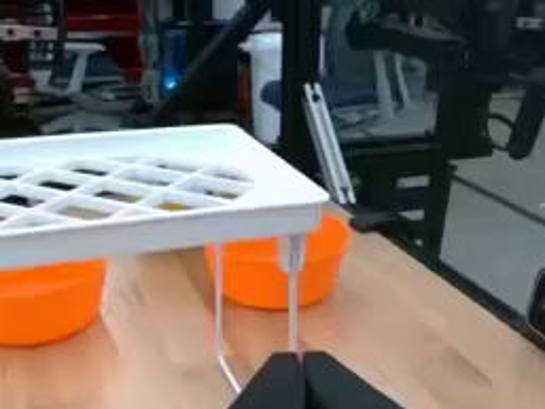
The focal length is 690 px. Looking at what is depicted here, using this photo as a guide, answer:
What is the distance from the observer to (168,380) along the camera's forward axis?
41.6 centimetres

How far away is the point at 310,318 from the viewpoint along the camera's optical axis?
491 mm

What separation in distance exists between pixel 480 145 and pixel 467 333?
18.49 inches

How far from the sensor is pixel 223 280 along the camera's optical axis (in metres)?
0.52

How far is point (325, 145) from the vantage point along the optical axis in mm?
766

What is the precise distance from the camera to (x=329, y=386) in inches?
3.48

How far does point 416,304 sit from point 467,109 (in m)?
0.43

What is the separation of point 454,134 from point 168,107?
370mm

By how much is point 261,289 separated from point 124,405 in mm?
147

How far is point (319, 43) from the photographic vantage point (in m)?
0.80

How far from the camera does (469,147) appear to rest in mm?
900

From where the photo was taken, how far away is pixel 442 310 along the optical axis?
514 millimetres

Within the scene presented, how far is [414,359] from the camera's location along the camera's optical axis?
1.459ft

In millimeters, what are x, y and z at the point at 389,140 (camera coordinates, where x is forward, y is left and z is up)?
(868, -142, 76)

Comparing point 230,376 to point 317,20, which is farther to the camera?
point 317,20

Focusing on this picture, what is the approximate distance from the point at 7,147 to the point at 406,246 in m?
0.39

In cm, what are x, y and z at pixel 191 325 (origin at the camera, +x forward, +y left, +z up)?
(48.2, 5.8, -8.6)

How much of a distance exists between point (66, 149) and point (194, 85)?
0.43 m

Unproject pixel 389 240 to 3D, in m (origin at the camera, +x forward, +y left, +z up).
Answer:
(0.641, -0.107, -0.035)
